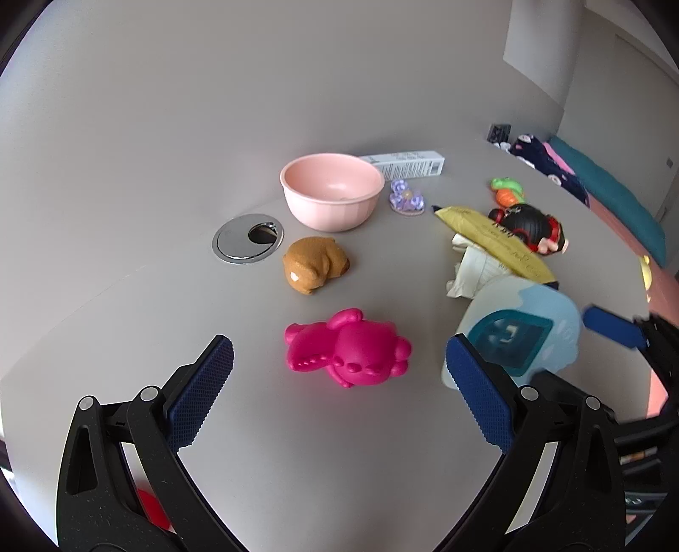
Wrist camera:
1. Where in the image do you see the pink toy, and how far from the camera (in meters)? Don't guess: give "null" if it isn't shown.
[347, 348], 0.121 m
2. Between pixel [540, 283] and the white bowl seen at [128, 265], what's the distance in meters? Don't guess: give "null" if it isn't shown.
null
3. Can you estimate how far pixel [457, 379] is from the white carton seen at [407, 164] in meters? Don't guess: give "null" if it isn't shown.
It's about 0.278 m.
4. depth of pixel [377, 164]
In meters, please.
It's roughly 0.286 m from the lens.
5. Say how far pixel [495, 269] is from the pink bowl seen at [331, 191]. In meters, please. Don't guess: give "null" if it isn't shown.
Close to 0.174 m.
